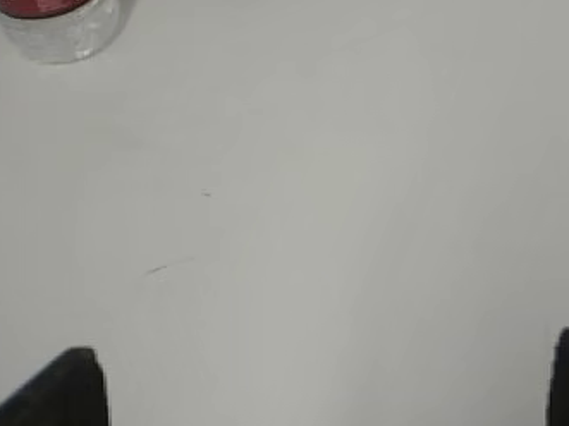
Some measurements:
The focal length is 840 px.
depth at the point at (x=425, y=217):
39.0 cm
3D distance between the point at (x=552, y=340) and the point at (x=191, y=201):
17.8 cm
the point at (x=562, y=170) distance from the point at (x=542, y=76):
6.3 cm
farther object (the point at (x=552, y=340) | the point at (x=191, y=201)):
The point at (x=191, y=201)
